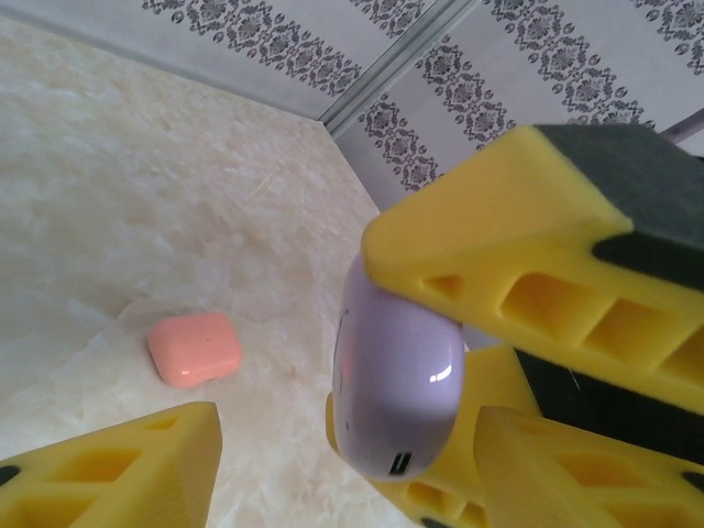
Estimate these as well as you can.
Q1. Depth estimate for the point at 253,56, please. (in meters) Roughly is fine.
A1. 0.56 m from the camera.

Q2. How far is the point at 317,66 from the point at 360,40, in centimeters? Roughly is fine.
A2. Looks like 8 cm.

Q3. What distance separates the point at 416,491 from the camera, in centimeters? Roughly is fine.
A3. Roughly 10 cm from the viewpoint.

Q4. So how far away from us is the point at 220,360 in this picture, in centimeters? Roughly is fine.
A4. The depth is 28 cm.

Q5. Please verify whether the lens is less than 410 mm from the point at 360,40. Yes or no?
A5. no

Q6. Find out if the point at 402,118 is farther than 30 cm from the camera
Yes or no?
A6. yes

